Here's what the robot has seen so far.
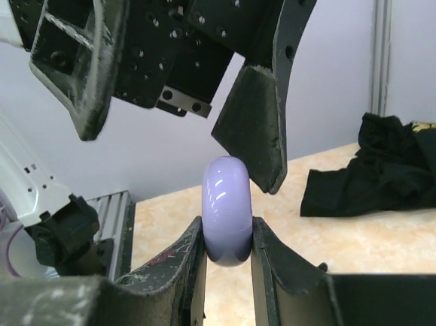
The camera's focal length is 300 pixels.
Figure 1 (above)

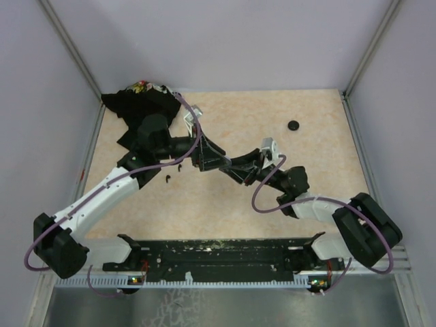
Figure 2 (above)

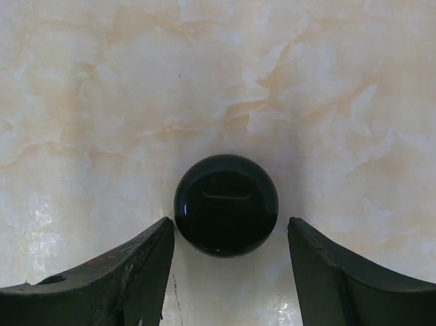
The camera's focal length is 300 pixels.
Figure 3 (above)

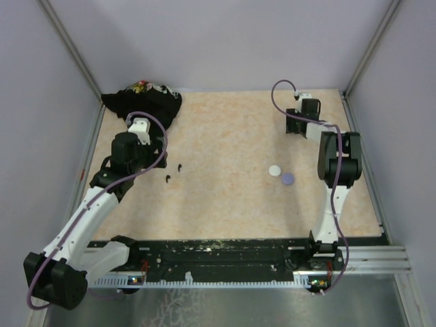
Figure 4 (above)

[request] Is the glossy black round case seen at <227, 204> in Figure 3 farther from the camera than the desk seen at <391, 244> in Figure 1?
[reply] No.
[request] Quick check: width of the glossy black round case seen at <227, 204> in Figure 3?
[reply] 4.8 centimeters.
